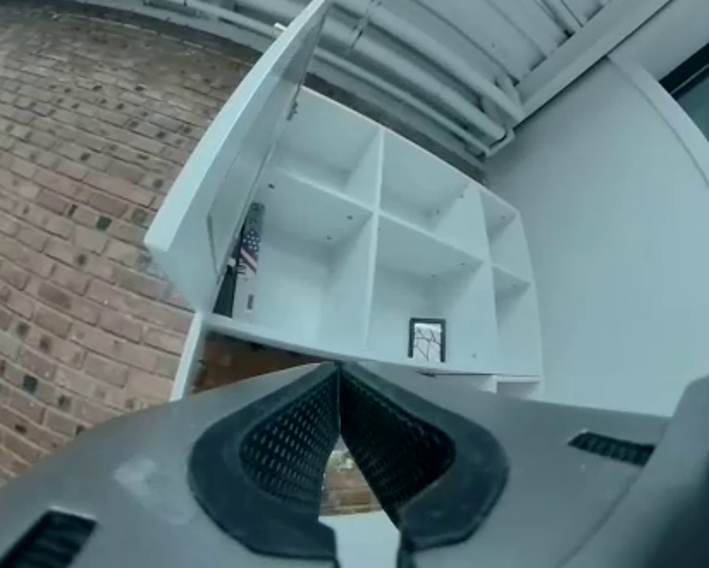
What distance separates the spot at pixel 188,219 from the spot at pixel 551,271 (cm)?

Measured point to point, the spot at pixel 188,219 and the spot at pixel 551,271 are 145.7 cm apart.

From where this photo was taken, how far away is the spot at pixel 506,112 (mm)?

The spot at pixel 506,112 sits 1099 mm from the camera.

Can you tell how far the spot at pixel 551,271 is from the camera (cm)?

The spot at pixel 551,271 sits 112.9 cm from the camera.

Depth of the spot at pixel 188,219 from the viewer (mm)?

In this image, the depth of the spot at pixel 188,219 is roughly 120 mm.

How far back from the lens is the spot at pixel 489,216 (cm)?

The camera sees the spot at pixel 489,216 at a depth of 99.3 cm.

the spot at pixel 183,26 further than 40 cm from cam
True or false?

True

